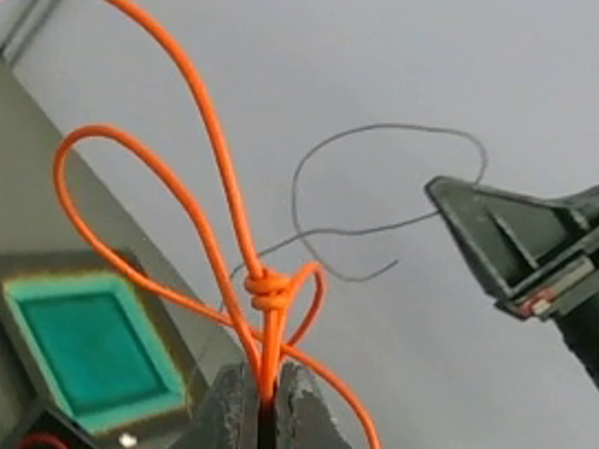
In camera coordinates, the spot at pixel column 197, row 399 has a depth of 843 millimetres.
Taking depth into account, the spot at pixel column 137, row 40 and the spot at pixel column 534, row 168 are 467 millimetres apart.
The camera is separated from the spot at pixel column 390, row 370 by 966 millimetres.
The estimated depth of the spot at pixel column 404, row 148 from the camera is 904 millimetres.
From the lens, the spot at pixel column 534, row 168 is about 857 millimetres away.
